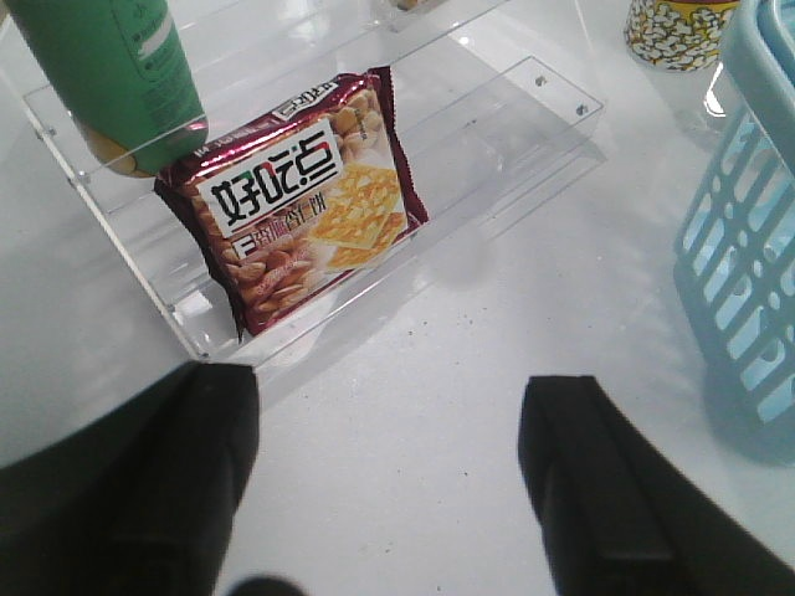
the maroon-edged snack packet @ <304, 198>, width
Answer in mm. Digits only.
Answer: 135
Do you think the maroon-edged snack packet @ <304, 198> or the printed cup @ <676, 30> is closer to the camera?
Answer: maroon-edged snack packet
